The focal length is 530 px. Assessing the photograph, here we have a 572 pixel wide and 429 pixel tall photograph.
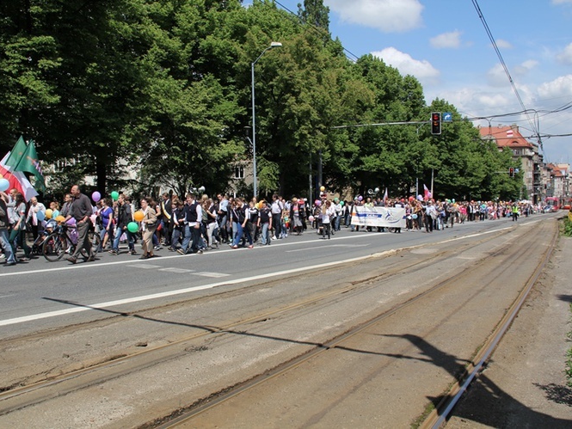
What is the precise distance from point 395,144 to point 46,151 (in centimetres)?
3624

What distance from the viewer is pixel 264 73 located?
34135 mm

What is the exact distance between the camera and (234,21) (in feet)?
113

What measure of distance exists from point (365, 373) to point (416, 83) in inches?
2262

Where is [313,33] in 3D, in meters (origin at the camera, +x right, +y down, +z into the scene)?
(1.89, -12.48, 36.27)

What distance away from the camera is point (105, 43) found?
24674mm

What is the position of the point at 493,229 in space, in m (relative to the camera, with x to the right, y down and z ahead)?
(13.62, 0.96, 34.91)

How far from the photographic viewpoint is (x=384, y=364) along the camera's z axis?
568 cm

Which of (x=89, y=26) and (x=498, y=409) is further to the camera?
(x=89, y=26)

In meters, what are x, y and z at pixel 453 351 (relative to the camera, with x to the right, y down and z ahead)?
(1.97, 1.61, 6.24)

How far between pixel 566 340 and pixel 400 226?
22634 mm

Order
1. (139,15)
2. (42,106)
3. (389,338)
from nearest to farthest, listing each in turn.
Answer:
(389,338)
(42,106)
(139,15)

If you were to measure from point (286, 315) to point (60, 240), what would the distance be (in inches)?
364

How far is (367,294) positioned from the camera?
966cm

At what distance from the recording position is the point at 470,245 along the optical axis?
2056 centimetres

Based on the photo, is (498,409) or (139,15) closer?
(498,409)

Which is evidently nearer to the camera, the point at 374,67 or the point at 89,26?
the point at 89,26

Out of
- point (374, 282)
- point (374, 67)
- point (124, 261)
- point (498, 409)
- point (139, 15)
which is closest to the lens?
point (498, 409)

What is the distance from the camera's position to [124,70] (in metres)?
23.5

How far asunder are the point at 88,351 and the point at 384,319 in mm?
4105

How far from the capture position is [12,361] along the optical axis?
545 cm

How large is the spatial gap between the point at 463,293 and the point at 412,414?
6.00m

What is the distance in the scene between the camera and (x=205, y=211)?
1760 centimetres
